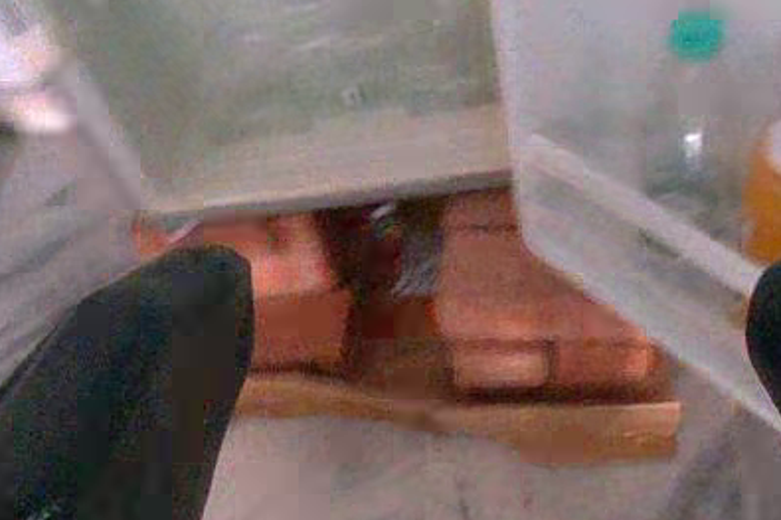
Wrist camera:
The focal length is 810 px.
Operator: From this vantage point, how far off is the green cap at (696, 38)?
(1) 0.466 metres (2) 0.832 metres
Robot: 1
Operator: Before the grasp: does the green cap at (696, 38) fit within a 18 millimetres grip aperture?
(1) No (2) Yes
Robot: 1
